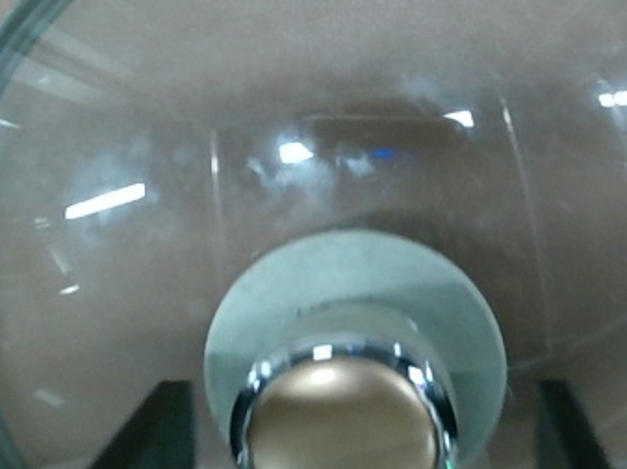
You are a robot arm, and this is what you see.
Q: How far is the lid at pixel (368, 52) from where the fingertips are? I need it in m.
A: Roughly 0.087 m.
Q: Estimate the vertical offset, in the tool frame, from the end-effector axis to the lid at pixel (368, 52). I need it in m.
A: Up: 0.082 m.
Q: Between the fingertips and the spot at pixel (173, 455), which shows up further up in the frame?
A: The fingertips.
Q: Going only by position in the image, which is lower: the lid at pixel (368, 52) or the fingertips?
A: The fingertips.
